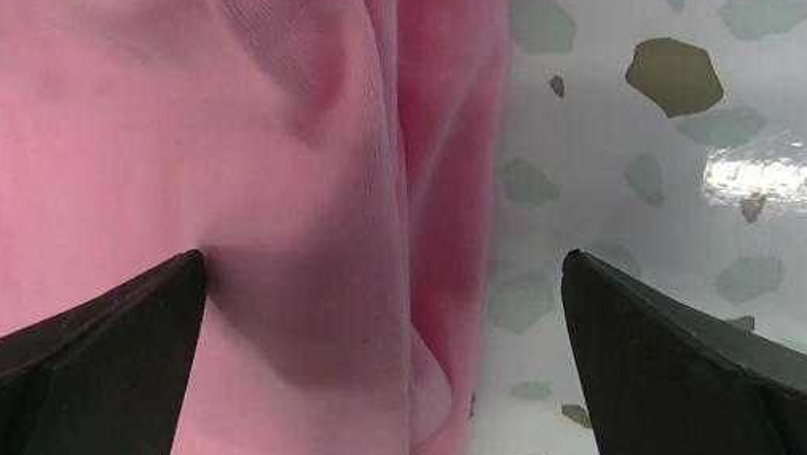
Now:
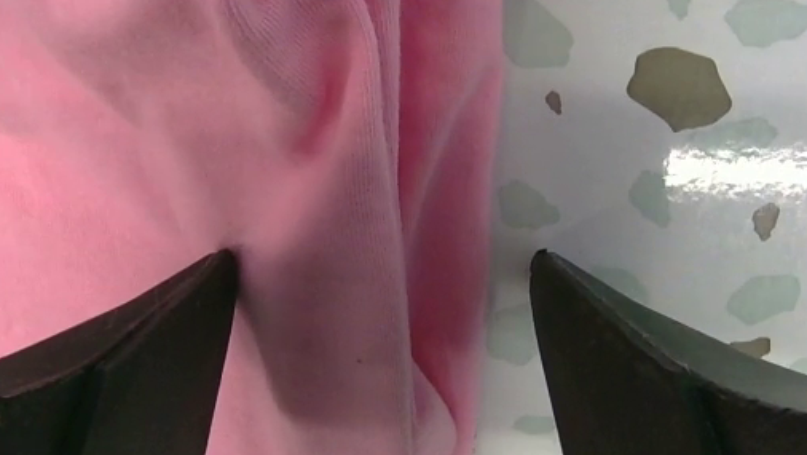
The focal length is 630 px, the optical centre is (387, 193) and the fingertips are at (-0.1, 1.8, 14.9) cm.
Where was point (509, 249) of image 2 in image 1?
[512, 223]
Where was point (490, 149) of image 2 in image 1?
[493, 129]
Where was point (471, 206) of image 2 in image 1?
[475, 183]
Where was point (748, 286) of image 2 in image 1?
[735, 267]
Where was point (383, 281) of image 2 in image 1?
[382, 259]
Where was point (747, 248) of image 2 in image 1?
[734, 230]
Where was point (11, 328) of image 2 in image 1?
[45, 280]
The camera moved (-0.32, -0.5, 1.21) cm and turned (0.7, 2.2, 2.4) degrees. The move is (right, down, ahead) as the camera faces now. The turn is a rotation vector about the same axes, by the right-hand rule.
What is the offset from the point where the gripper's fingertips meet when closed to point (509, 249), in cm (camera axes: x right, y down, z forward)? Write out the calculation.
Match in image 1: (512, 223)
Lens distortion: small
Without the rotation = (512, 223) rotated by (-0.7, -2.2, -2.4) degrees = (488, 226)
Shift in y = 226 - 249 = -23 px
Pixels from centre = 226 - 193 = 33 px
Depth = (focal length * move down - pixels from centre * move ahead) / shift = (630 * (-0.5) - 33 * 1.21) / (-23) = (-315 - 39.93) / (-23) = -354.93 / (-23) = 15.4 cm
Right of the camera = (x - centre x) * depth / focal length = (509 - 387) * 15.4 / 630 = 3.0 cm
Down from the camera = (y - centre y) * depth / focal length = (249 - 193) * 15.4 / 630 = 1.4 cm
From the fingertips = (right, down, depth) - fingertips = (3.0, 1.4, 15.4) - (-0.1, 1.8, 14.9) = (3.1, -0.4, 0.5) cm
Is that point where the fingertips would close? maybe
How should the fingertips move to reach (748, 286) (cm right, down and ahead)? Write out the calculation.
Match in image 1: (735, 267)
Lens distortion: small
Without the rotation = (735, 267) rotated by (-0.7, -2.2, -2.4) degrees = (707, 259)
Shift in x = 707 - 748 = -41 px
Pixels from centre = 707 - 387 = 320 px
Depth = (focal length * move right - pixels from centre * move ahead) / shift = (630 * (-0.32) - 320 * 1.21) / (-41) = (-201.6 - 387.2) / (-41) = -588.8 / (-41) = 14.4 cm
Right of the camera ≈ 8.4 cm
Down from the camera ≈ 2.2 cm
From the fingertips = (right, down, depth) - fingertips = (8.4, 2.2, 14.4) - (-0.1, 1.8, 14.9) = (8.5, 0.4, -0.5) cm
Is that point where the fingertips would close? no
